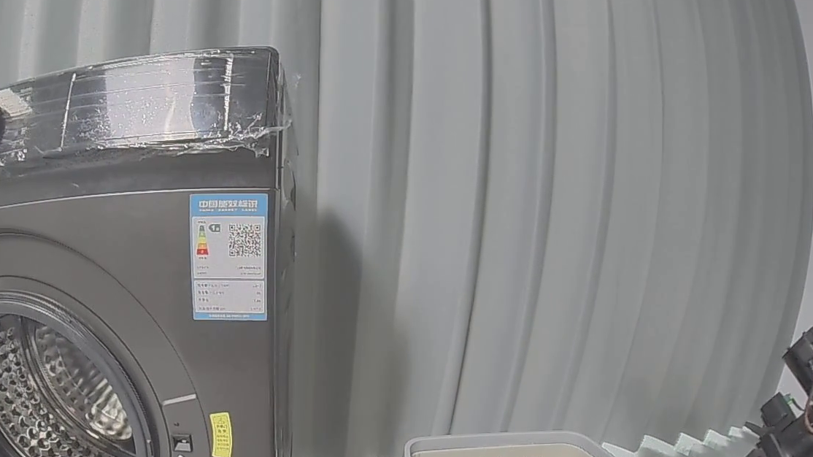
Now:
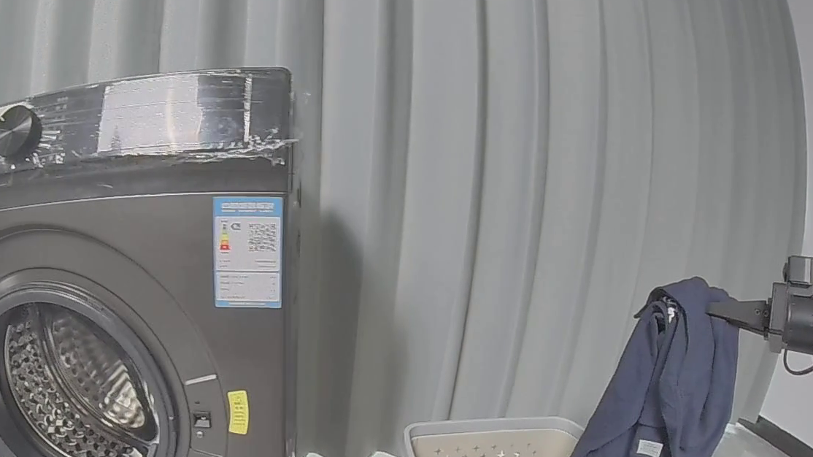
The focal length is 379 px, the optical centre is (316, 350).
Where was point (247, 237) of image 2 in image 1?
[228, 240]
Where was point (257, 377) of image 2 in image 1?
[241, 398]
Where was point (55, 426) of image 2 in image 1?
[37, 440]
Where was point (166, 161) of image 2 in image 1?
[135, 155]
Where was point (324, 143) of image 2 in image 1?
[321, 140]
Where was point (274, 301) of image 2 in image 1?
[258, 313]
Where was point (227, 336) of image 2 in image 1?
[207, 351]
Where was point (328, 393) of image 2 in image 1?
[325, 402]
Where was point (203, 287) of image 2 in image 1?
[180, 296]
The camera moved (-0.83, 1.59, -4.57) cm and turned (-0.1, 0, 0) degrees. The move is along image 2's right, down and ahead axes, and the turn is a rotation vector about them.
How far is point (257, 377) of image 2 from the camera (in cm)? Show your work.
Match in image 1: (241, 398)
Lens distortion: small
With the camera's turn undone = (241, 398) rotated by (0.1, 0, 0) degrees = (241, 397)
Disparity in y = 397 - 377 = 20 px
Pixels from centre = 397 - 350 = 47 px
Depth = (focal length * move down - pixels from centre * move ahead) / disparity = (379 * 1.59 - 47 * (-4.57)) / 20 = (602.61 - (-214.79)) / 20 = 817.4 / 20 = 40.9 cm
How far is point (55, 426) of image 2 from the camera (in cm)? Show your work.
Match in image 1: (37, 440)
Lens distortion: too large to triangulate
Depth ~ 55.1 cm
